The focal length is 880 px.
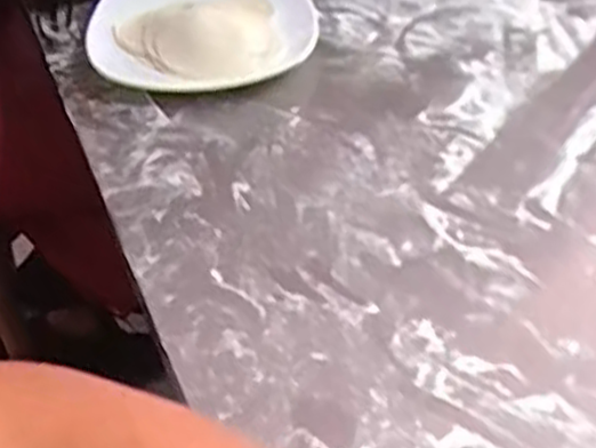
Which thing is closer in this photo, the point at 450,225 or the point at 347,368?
the point at 347,368

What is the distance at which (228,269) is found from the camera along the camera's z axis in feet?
1.676

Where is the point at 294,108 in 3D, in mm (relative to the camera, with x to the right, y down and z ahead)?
(-3, -80, 611)

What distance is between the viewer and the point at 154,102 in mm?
610

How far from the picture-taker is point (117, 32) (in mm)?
650

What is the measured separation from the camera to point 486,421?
1.436ft

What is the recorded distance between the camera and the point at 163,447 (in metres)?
0.227

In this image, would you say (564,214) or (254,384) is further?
(564,214)

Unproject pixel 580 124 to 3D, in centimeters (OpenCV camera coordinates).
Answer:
(18.9, -6.7, 59.4)

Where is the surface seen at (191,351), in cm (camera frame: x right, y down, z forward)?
(-5.7, 6.7, 46.9)

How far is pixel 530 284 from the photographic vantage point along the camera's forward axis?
0.502m

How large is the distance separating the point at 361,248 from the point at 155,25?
0.241 metres

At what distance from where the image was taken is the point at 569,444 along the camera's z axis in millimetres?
428

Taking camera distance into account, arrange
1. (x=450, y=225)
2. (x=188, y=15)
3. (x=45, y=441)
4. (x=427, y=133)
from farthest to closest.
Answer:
1. (x=188, y=15)
2. (x=427, y=133)
3. (x=450, y=225)
4. (x=45, y=441)

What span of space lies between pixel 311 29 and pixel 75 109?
184 millimetres

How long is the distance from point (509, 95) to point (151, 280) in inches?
11.37

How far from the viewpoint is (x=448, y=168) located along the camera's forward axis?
1.862 ft

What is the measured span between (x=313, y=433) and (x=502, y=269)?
0.499 ft

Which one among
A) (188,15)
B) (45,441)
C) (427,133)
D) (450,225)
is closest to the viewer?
(45,441)

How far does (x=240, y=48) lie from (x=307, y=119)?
7.4cm

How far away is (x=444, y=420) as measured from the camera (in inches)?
17.28

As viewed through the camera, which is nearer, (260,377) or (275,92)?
(260,377)

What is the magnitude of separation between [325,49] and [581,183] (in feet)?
0.701
